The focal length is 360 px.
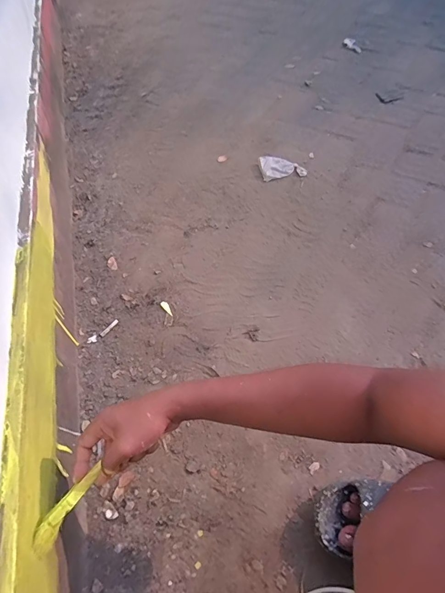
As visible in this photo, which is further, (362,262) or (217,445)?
(362,262)

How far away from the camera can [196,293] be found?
808mm

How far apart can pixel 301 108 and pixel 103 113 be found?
70.0 centimetres

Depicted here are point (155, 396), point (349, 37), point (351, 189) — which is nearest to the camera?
point (155, 396)

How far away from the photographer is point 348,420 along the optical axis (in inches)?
15.16

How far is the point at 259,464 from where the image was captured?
0.616m

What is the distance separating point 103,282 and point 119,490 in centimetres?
43.5

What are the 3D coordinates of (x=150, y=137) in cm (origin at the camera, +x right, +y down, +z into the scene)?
(-23.4, -51.5, 117.9)

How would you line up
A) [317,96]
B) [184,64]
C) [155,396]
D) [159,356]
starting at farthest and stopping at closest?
[184,64]
[317,96]
[159,356]
[155,396]

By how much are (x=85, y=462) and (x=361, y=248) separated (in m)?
0.750

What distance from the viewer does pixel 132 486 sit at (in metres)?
0.593

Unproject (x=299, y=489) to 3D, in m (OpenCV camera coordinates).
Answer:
(0.125, 0.315, 0.594)

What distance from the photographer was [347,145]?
117.1 centimetres

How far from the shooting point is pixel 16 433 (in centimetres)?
43.7

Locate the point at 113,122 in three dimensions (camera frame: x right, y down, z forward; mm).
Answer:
(-374, -599, 1248)

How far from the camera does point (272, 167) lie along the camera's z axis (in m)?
1.080

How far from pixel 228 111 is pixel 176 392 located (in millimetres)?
1183

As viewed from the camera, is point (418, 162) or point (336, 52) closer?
point (418, 162)

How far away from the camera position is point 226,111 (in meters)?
1.311

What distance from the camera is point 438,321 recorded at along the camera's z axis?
0.768 metres

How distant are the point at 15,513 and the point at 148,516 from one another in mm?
235

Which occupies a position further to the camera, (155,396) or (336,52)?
(336,52)

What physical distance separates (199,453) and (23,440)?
0.941ft
